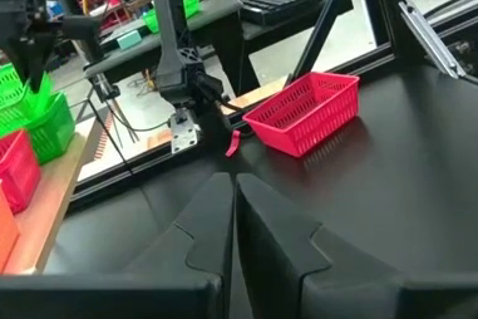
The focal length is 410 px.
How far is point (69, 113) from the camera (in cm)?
62.5
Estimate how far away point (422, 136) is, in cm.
51.2
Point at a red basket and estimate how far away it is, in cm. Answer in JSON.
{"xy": [311, 121], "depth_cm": 56.9}
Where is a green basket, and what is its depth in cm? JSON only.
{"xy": [13, 104], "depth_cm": 51.3}
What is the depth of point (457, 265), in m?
0.350
